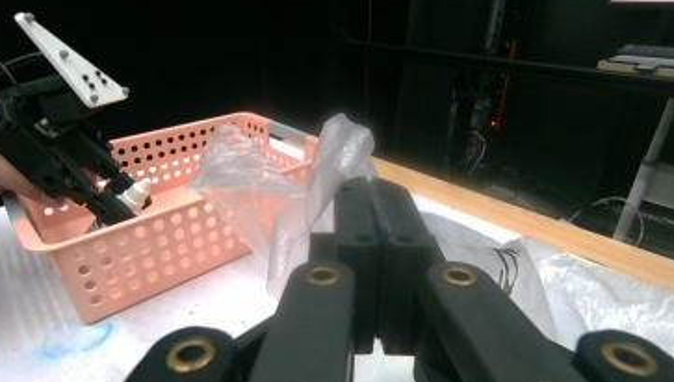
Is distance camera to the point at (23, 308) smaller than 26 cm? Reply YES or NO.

NO.

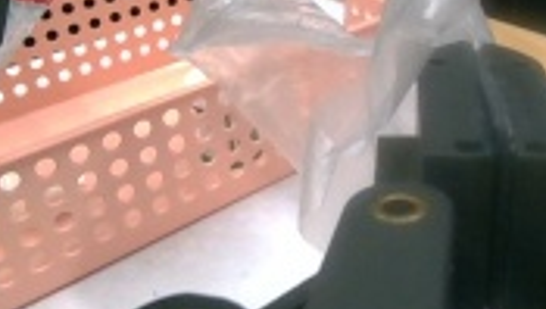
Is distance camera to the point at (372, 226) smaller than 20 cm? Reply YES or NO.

YES.

